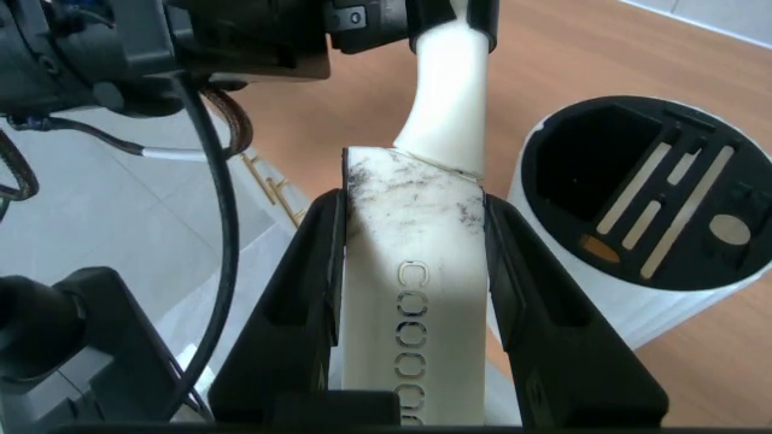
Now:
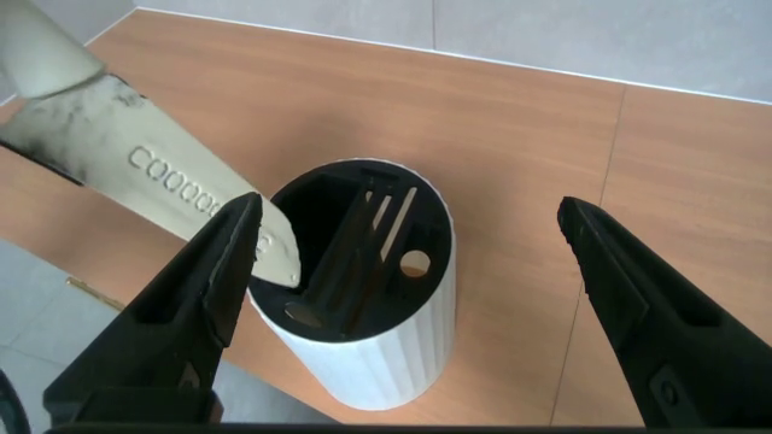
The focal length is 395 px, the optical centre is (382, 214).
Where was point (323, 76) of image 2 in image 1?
[531, 16]
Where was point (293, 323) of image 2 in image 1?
[582, 250]
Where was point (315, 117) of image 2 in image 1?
[516, 57]
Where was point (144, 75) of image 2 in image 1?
out of view
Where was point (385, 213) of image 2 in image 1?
[691, 168]
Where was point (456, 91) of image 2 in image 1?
[691, 64]
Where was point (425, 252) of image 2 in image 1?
[743, 221]
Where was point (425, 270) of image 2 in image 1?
[745, 240]
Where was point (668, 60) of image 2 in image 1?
out of view
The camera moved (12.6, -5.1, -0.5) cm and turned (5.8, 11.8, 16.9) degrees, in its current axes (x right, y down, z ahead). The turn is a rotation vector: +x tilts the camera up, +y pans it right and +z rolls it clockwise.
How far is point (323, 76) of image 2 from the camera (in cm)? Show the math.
In image 1: (531, 16)
Lens distortion: small
Corrected for the turn = (531, 16) rotated by (-5.8, -11.8, -16.9) degrees = (388, 50)
Disparity in x = 388 − 323 = 65 px
Pixels from centre = 388 − 382 = 6 px
Depth = (focal length × move right − pixels from centre × move ahead) ÷ disparity = (395 × 12.6 − 6 × (-0.5)) ÷ 65 = (4977 − (-3)) ÷ 65 = 4980 ÷ 65 = 76.6 cm
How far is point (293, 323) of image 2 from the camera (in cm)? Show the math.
In image 1: (582, 250)
Lens distortion: small
Corrected for the turn = (582, 250) rotated by (-5.8, -11.8, -16.9) degrees = (497, 242)
Disparity in x = 497 − 293 = 204 px
Pixels from centre = 497 − 382 = 115 px
Depth = (focal length × move right − pixels from centre × move ahead) ÷ disparity = (395 × 12.6 − 115 × (-0.5)) ÷ 204 = (4977 − (-57.5)) ÷ 204 = 5034.5 ÷ 204 = 24.7 cm
